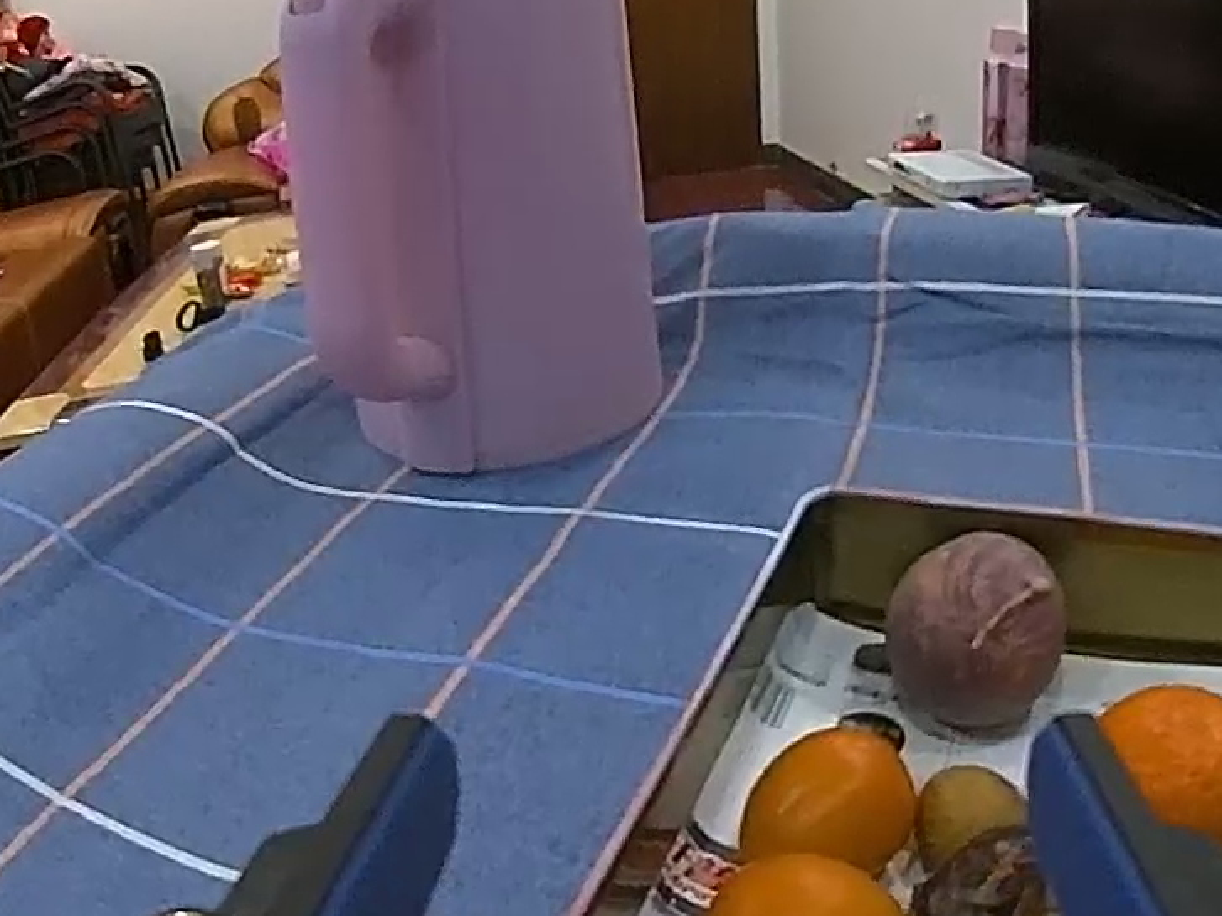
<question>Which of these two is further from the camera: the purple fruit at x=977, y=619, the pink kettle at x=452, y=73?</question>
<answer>the pink kettle</answer>
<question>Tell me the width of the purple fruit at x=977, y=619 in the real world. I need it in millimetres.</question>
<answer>44 mm</answer>
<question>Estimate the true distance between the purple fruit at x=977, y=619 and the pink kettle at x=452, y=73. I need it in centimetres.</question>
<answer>25.4 cm</answer>
